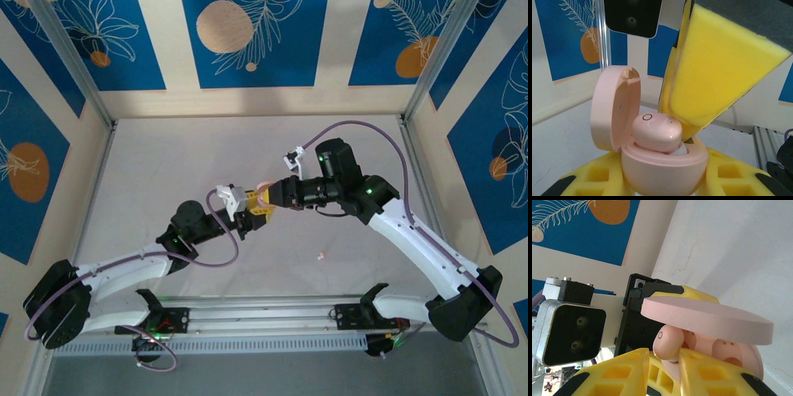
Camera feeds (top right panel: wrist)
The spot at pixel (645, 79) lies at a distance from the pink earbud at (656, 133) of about 0.73 meters.
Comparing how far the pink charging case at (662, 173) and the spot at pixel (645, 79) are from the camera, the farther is the spot at pixel (645, 79).
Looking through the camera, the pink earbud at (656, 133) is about 0.06 meters away.
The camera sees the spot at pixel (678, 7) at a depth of 0.12 meters.
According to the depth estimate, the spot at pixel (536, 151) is 0.44 meters from the camera.
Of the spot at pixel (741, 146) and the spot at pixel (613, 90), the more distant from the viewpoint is the spot at pixel (741, 146).
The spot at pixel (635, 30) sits 0.13 meters from the camera.
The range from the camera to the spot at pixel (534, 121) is 0.56 meters.
